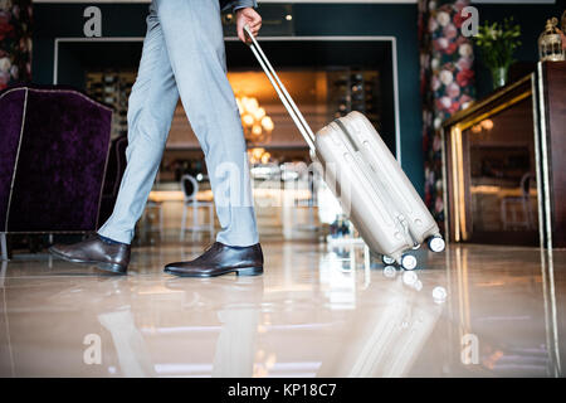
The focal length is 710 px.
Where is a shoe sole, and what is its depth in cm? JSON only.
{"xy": [221, 273], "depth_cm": 219.5}
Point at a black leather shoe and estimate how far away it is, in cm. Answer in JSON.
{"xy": [221, 262], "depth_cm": 218.5}
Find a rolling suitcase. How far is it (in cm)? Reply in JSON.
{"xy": [365, 180], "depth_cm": 236.9}
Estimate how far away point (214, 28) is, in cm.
222.1
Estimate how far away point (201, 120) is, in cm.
220.0
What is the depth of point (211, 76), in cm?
220.4
